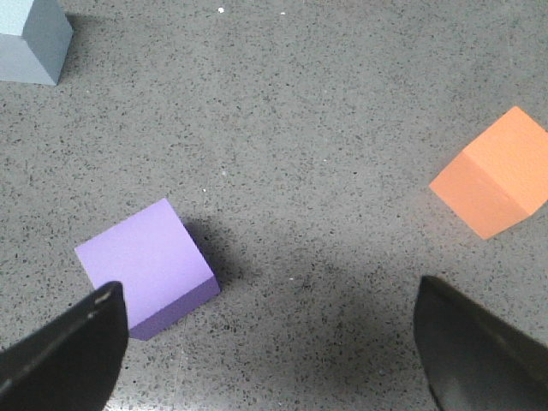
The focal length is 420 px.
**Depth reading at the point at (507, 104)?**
About 378 mm

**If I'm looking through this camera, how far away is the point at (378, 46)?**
About 395 mm

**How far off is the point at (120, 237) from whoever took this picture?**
About 255 mm

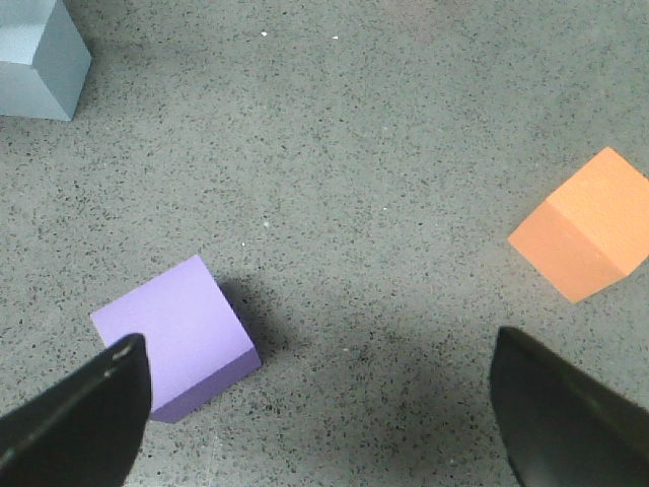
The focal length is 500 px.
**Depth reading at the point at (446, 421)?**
About 298 mm

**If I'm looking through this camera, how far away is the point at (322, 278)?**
About 329 mm

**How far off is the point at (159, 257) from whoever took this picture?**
About 329 mm

